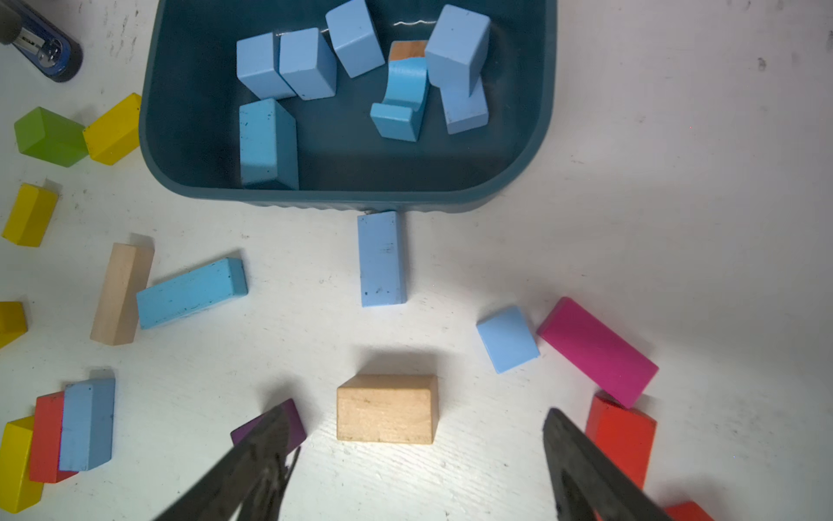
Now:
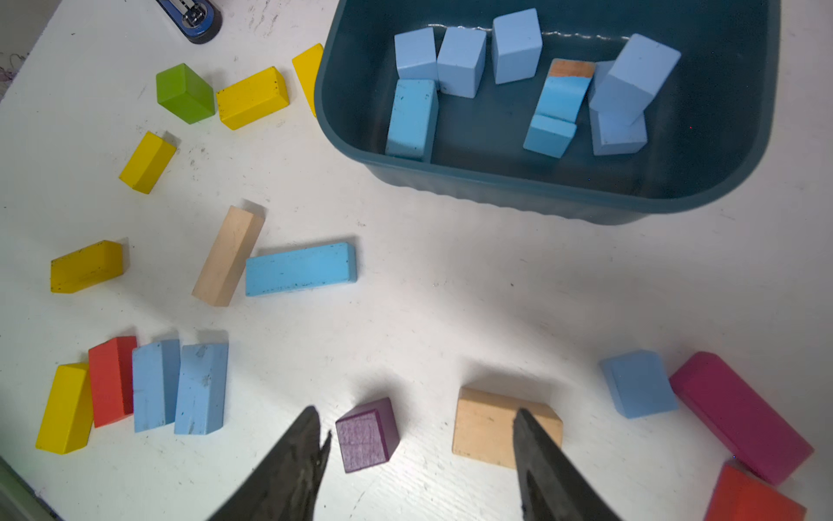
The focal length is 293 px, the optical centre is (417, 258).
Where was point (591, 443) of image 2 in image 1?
[477, 402]
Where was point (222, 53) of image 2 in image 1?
[88, 87]
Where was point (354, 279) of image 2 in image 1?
[244, 291]
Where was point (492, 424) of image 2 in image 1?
[369, 405]
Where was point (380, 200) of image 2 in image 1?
[260, 209]
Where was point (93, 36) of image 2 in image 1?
out of view
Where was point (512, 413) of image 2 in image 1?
[385, 391]
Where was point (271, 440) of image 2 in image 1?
[192, 461]
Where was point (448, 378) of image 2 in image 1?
[343, 369]
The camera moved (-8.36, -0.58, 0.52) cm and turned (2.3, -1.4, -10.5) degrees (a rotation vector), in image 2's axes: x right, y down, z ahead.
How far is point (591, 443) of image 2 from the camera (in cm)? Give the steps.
In image 1: (477, 402)
Lens distortion: small, but non-square pixels can throw off triangulation
Depth by eye ~ 18.5 cm
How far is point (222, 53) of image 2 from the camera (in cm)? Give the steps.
In image 1: (88, 87)
Lens distortion: small, but non-square pixels can throw off triangulation
Depth by eye ~ 29.2 cm
